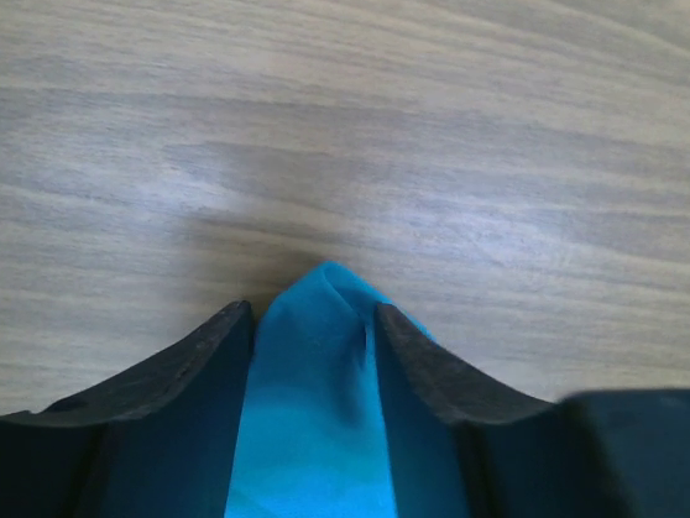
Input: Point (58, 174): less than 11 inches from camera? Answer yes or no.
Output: Yes
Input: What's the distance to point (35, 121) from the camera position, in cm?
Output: 13.3 centimeters
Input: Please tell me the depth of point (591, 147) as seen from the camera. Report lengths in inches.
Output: 6.2 inches
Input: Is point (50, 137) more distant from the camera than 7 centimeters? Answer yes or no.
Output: Yes
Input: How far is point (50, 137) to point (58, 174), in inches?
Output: 0.4 inches
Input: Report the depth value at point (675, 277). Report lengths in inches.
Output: 6.7 inches
